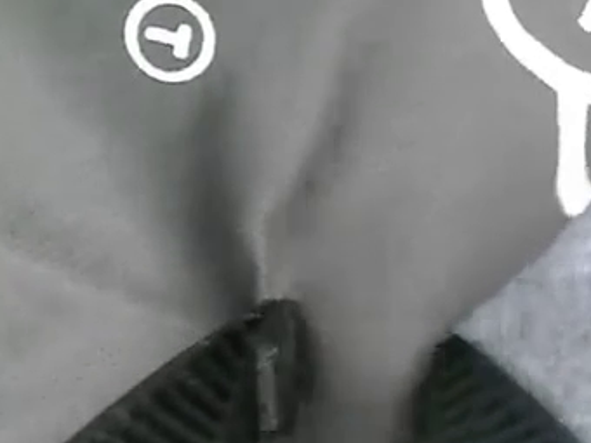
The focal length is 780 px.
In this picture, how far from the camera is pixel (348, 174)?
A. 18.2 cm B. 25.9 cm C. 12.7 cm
C. 12.7 cm
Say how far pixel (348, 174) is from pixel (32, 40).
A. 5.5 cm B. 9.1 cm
A. 5.5 cm
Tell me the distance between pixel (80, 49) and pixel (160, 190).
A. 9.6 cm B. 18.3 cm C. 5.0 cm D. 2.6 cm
D. 2.6 cm
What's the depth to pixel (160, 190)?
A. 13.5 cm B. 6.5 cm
A. 13.5 cm
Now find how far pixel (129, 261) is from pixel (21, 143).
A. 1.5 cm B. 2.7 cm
B. 2.7 cm
